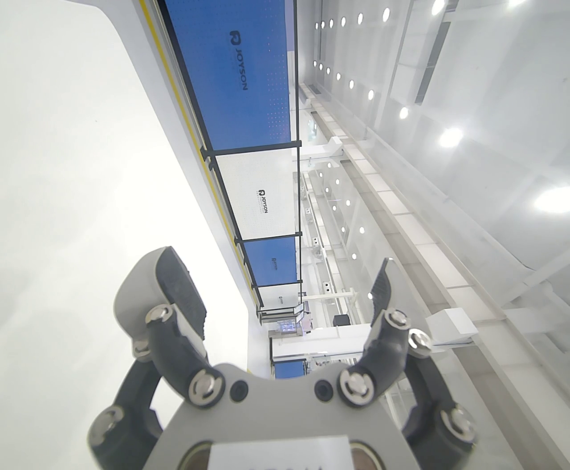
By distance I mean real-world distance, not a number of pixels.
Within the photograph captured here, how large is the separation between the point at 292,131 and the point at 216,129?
0.790 meters

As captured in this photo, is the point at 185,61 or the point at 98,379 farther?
the point at 185,61

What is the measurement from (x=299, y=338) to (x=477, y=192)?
13.942ft

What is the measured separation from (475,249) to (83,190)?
4308 mm

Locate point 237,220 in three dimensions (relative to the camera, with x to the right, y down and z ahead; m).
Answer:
(-0.559, -0.345, 2.515)

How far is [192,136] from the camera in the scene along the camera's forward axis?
1.840 meters

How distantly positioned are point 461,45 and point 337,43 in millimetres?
4594

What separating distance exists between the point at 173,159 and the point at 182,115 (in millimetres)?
1735

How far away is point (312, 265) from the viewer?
6435 mm

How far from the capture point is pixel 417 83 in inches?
143.86

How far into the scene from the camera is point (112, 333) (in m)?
0.235

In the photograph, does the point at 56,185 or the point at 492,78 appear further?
the point at 492,78

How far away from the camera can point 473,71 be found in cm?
270.7

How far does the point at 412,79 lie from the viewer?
374.9 cm

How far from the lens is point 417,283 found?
4.068 m

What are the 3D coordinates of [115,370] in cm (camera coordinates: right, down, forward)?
(-19.7, 14.5, 23.3)

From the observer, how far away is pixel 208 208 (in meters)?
2.088

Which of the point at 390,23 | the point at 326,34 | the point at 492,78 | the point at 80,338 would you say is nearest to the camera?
the point at 80,338

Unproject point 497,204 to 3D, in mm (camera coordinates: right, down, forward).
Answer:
(2980, -610, 2699)

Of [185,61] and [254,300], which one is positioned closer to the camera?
[185,61]

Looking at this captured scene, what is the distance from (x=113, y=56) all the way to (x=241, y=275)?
9.562ft

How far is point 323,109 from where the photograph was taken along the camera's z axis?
667.6 cm

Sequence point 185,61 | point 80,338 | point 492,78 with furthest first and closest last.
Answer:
point 492,78, point 185,61, point 80,338
